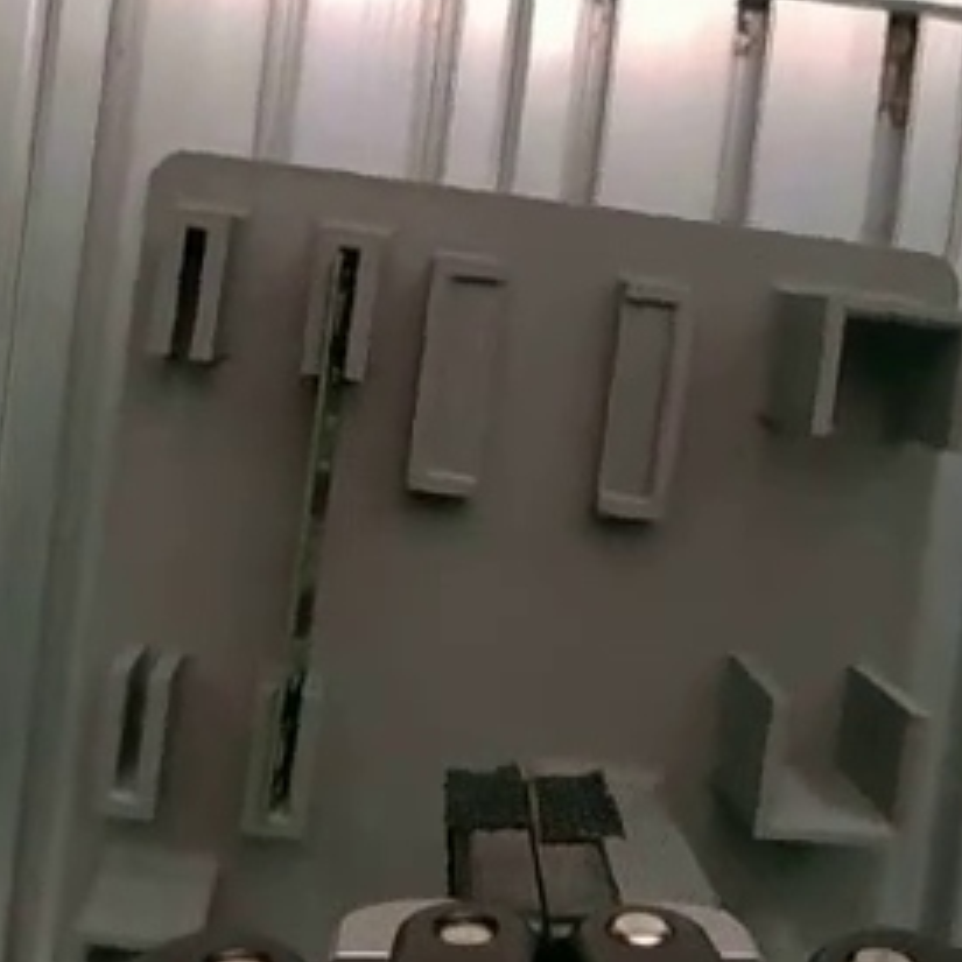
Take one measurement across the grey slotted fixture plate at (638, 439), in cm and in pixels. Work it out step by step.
Physical size ~ 20.6 cm
Edge pixels: (105, 545), (906, 654)
Size in the image = sqrt((906 - 105)**2 + (654 - 545)**2) = 808 px
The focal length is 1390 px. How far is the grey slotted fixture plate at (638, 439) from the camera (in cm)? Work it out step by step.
Depth = focal length * physical size / size in the image = 1390 * 20.6 / 808 = 35.4 cm
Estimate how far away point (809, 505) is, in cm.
35.3
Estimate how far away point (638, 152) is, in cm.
35.6
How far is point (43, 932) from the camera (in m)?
0.354
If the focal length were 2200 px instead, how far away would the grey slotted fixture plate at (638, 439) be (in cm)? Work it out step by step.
Depth = focal length * physical size / size in the image = 2200 * 20.6 / 808 = 56.1 cm
